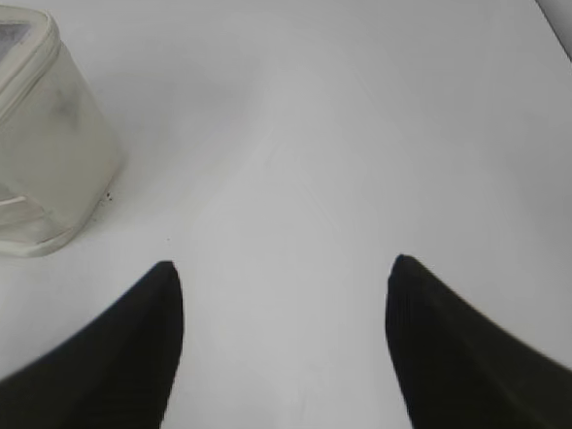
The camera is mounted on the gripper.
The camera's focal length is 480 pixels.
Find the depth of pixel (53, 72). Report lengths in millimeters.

Roughly 319 mm

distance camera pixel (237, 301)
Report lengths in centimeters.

Roughly 36.7 cm

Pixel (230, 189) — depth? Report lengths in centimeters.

Roughly 42.4 cm

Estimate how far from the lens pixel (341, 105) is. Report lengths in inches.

Roughly 18.6 in

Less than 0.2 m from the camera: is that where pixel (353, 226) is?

No

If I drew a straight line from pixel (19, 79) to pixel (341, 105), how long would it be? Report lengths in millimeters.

Roughly 284 mm

